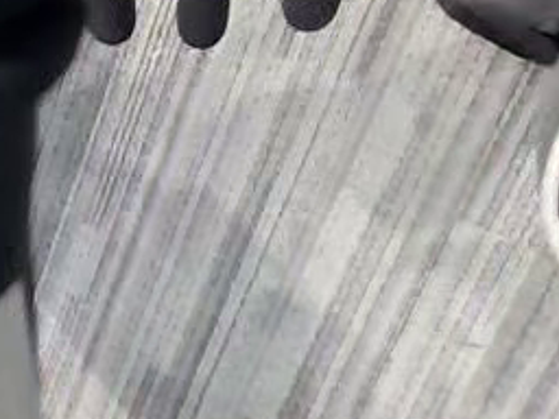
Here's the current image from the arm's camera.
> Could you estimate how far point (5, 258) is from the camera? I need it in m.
0.061 m
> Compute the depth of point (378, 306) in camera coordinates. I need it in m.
0.603 m
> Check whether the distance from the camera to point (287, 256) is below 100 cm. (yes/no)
yes
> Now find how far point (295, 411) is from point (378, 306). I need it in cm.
12.7 cm
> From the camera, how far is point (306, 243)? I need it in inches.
24.0 in
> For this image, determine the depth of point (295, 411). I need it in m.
0.636 m
